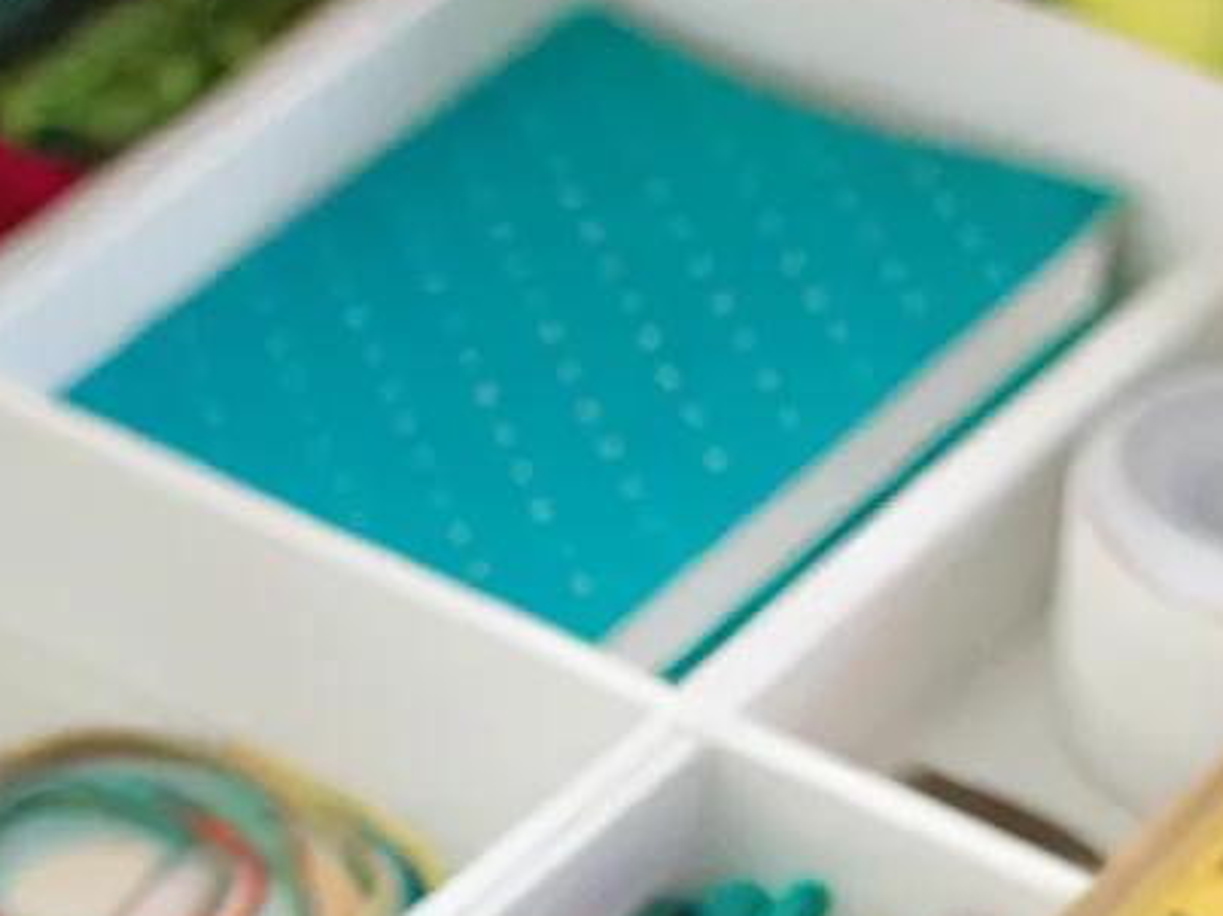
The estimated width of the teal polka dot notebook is 87 mm.
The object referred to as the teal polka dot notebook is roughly 137 mm long.
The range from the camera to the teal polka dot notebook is 1045 mm.
